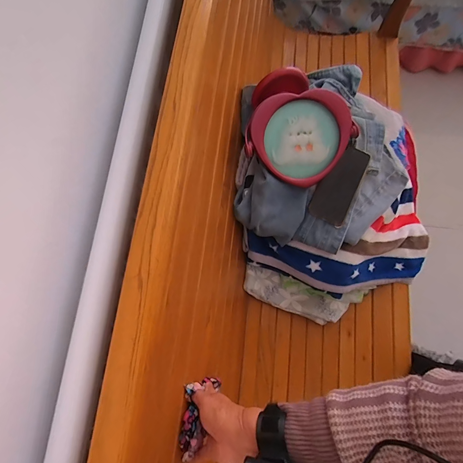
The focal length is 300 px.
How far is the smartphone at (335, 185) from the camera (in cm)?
62.1
